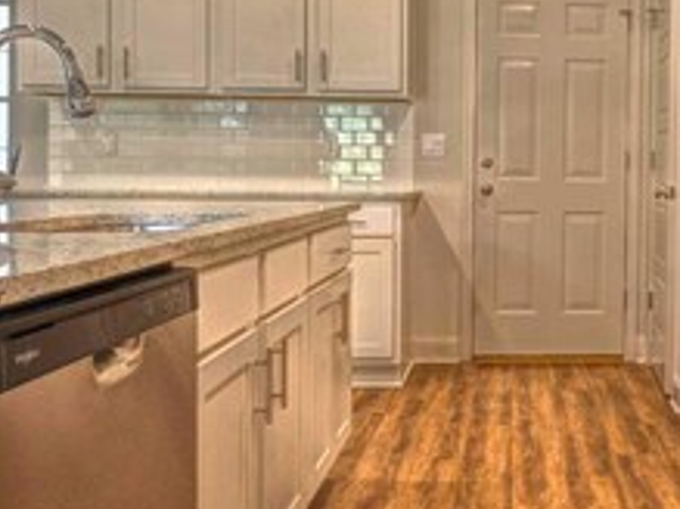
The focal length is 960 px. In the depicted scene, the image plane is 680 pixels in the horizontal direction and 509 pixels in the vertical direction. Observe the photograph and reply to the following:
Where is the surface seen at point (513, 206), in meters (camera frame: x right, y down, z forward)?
(0.92, -0.25, 5.02)

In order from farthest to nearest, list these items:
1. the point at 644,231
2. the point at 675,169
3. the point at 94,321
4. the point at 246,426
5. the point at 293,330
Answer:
the point at 644,231 > the point at 675,169 > the point at 293,330 > the point at 246,426 > the point at 94,321

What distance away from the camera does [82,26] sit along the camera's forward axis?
16.4ft

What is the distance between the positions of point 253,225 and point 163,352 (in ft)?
2.05

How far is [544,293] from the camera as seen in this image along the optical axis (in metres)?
5.01

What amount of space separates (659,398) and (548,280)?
3.50 feet

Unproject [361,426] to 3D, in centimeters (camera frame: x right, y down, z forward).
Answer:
(11, 68, 394)

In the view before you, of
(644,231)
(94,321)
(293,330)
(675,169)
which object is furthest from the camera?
(644,231)

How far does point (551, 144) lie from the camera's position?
496cm

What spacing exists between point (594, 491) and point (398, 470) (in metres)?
0.69

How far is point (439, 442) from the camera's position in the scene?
366 cm

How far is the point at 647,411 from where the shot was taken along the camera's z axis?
394cm

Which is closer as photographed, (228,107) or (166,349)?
(166,349)

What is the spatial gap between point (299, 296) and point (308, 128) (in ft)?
8.96

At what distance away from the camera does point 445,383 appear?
4.66m

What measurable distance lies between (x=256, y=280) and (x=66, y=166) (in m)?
3.53

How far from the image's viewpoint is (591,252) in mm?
4952

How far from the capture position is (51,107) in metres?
5.48

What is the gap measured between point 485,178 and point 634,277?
3.12 ft

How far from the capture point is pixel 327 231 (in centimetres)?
292

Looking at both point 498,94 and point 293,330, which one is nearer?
point 293,330

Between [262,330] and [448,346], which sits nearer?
[262,330]

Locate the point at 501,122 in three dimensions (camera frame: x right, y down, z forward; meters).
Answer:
(0.85, -0.70, 5.01)
